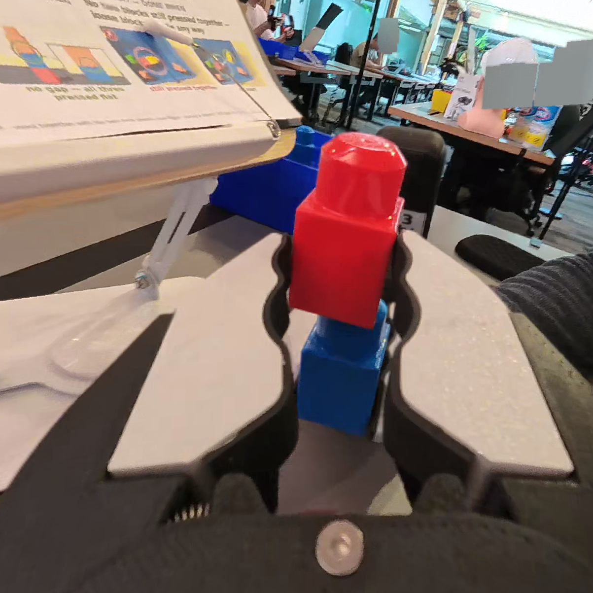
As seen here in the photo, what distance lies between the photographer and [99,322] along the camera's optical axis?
33.2 centimetres

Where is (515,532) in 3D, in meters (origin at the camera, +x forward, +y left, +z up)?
(0.050, -0.028, -0.030)

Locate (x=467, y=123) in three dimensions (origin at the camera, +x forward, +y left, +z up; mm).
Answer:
(1624, -759, 767)

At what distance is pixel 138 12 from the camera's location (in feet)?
0.776

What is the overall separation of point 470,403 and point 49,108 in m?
0.194

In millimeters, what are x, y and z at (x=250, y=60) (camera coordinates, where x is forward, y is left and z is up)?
(306, 34, 186)

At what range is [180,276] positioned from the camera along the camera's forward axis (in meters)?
0.421

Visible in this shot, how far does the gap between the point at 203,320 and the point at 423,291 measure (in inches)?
2.07

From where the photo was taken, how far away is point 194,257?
0.459m

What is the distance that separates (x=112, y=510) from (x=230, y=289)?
5.3 centimetres

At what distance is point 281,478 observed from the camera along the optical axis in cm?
26.2

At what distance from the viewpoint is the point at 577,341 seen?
1.188 feet

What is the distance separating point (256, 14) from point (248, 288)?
366.0cm

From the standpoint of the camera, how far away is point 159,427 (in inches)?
2.83

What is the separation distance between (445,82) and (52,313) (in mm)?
4981

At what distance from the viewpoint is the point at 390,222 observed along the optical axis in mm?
120

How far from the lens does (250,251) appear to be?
0.116m
